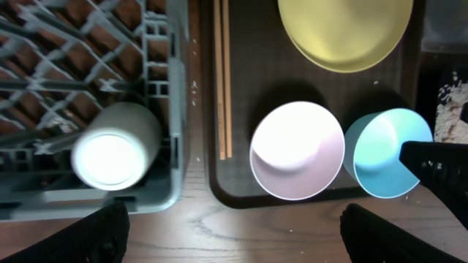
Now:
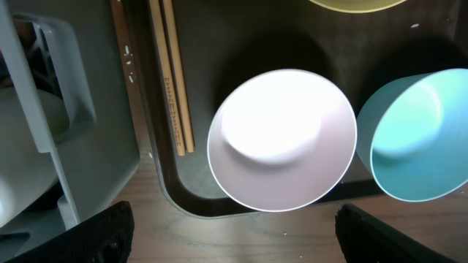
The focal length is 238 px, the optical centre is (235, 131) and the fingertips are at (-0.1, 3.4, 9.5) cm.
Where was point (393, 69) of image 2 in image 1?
[363, 108]
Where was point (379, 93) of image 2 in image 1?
[356, 123]
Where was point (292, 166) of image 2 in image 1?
[299, 172]
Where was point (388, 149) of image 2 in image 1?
[365, 164]
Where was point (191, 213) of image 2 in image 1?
[225, 206]
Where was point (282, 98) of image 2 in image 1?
[295, 123]
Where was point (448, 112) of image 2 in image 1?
[400, 138]
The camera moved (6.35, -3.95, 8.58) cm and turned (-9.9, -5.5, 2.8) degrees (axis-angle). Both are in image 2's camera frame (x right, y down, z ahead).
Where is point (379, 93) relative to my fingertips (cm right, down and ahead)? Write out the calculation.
Same point in image 1: (356, 123)
Lens distortion: small
With the camera's turn undone = (356, 123) rotated by (9.9, 5.5, -2.8) degrees = (388, 72)
Shift in y = 72 - 93 = -21 px
Pixels from centre = 72 - 131 = -59 px
Depth = (focal length × move down - pixels from centre × move ahead) / shift = (238 × (-3.95) - (-59) × 8.58) / (-21) = (-940.1 - (-506.22)) / (-21) = -433.88 / (-21) = 20.7 cm
Right of the camera = (x - centre x) × depth / focal length = (379 - 235) × 20.7 / 238 = 12.5 cm
Down from the camera = (y - centre y) × depth / focal length = (93 - 131) × 20.7 / 238 = -3.3 cm
From the fingertips = (right, down, depth) - fingertips = (12.5, -3.3, 20.7) - (-0.1, 3.4, 9.5) = (12.6, -6.7, 11.2) cm
Between the fingers? no
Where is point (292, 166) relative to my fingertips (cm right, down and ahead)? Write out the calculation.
Same point in image 1: (299, 172)
Lens distortion: small
With the camera's turn undone = (299, 172) rotated by (9.9, 5.5, -2.8) degrees = (324, 127)
Shift in y = 127 - 166 = -39 px
Pixels from centre = 127 - 131 = -4 px
Depth = (focal length × move down - pixels from centre × move ahead) / shift = (238 × (-3.95) - (-4) × 8.58) / (-39) = (-940.1 - (-34.32)) / (-39) = -905.78 / (-39) = 23.2 cm
Right of the camera = (x - centre x) × depth / focal length = (292 - 235) × 23.2 / 238 = 5.6 cm
Down from the camera = (y - centre y) × depth / focal length = (166 - 131) × 23.2 / 238 = 3.4 cm
From the fingertips = (right, down, depth) - fingertips = (5.6, 3.4, 23.2) - (-0.1, 3.4, 9.5) = (5.7, 0.0, 13.7) cm
Between the fingers? no
